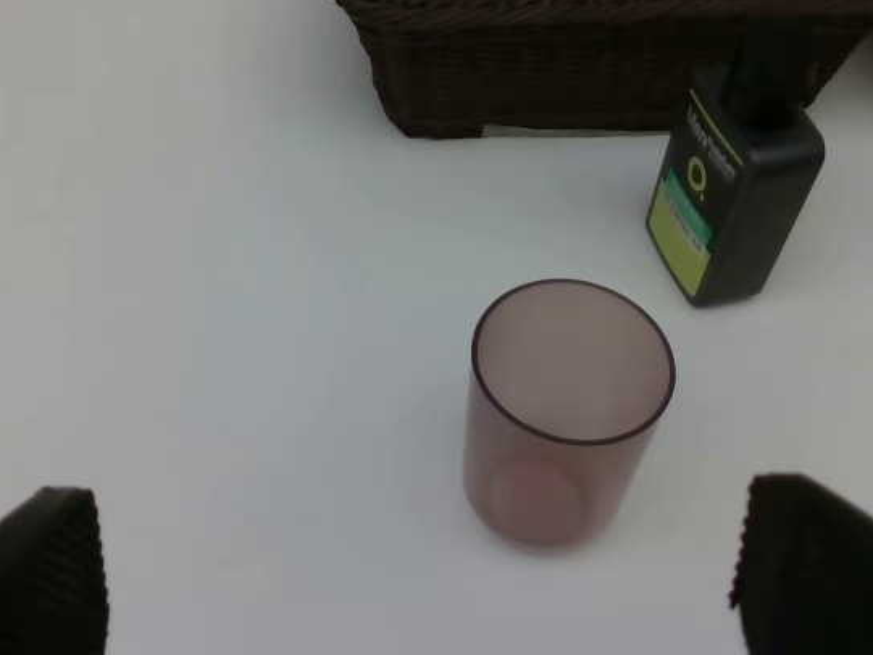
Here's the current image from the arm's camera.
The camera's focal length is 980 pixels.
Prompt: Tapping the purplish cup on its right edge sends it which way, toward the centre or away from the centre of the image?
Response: toward the centre

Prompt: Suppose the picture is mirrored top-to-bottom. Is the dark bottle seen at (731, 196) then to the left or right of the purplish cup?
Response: right

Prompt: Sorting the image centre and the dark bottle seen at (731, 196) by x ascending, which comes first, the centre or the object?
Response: the centre

